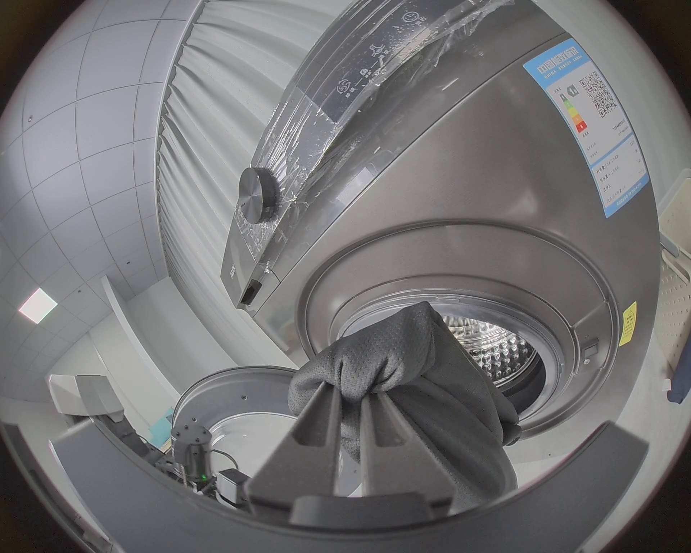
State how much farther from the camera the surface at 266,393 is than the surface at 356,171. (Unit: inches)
6.5 in
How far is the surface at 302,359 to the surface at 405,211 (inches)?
13.9 in
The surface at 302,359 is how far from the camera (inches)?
14.5 in
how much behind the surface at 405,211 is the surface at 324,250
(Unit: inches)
2.2 in
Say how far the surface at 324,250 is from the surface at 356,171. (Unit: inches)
3.3 in
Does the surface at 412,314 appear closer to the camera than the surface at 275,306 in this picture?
Yes
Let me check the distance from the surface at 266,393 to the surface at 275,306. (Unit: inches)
6.7 in
